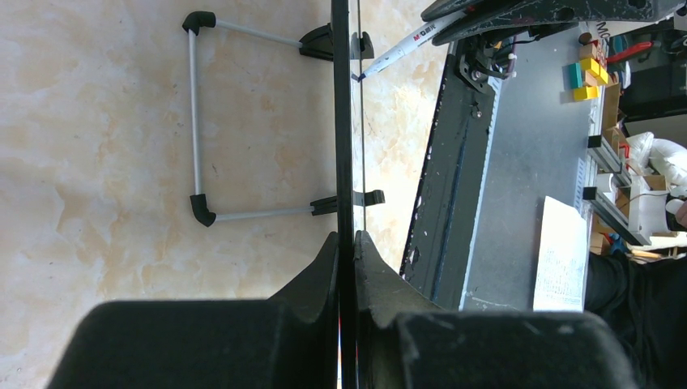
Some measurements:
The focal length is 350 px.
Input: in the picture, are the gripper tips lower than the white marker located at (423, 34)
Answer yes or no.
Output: Yes
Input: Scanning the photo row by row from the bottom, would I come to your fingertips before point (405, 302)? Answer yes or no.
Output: No
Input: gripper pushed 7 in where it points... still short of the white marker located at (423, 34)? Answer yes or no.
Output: No
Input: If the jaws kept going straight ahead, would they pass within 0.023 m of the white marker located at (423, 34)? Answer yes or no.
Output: No
